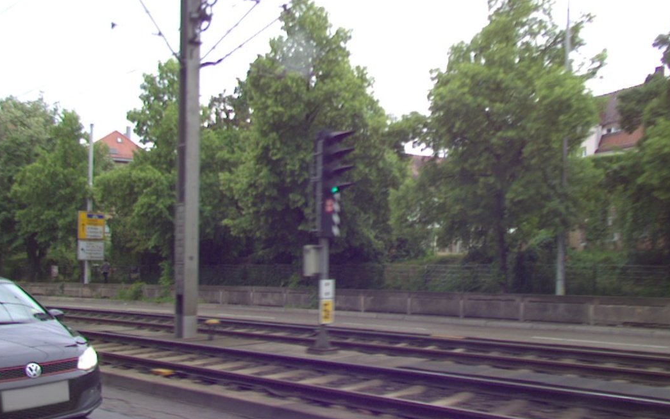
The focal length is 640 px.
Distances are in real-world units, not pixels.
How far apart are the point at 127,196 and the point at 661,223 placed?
25659 millimetres

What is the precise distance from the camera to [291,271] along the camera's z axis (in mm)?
34087

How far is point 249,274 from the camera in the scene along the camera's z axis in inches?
1424

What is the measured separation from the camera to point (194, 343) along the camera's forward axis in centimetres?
1214

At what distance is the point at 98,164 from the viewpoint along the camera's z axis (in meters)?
43.9

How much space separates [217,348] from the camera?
1114cm

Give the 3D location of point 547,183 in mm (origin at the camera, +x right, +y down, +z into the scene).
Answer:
(6648, -781, 19926)

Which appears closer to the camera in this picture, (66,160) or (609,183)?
(609,183)

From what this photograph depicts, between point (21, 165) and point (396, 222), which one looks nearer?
point (396, 222)

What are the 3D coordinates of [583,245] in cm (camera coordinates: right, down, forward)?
(1134, 160, 2883)

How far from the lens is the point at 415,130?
21.9 meters

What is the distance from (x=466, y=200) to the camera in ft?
68.5

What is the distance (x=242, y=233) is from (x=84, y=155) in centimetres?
1876

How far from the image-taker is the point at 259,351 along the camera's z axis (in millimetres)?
10930

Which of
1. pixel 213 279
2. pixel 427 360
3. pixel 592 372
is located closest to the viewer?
pixel 592 372

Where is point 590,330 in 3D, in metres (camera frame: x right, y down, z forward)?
(6.96, 3.19, 17.12)

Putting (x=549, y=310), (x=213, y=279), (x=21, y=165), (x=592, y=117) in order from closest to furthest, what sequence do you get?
(x=592, y=117)
(x=549, y=310)
(x=213, y=279)
(x=21, y=165)

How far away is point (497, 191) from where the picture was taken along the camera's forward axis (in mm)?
20262

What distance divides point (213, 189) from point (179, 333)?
2054cm

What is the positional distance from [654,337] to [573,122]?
5785 millimetres

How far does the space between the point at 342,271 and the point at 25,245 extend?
77.5 ft

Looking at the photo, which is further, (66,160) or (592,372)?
(66,160)

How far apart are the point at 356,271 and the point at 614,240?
13.1 m
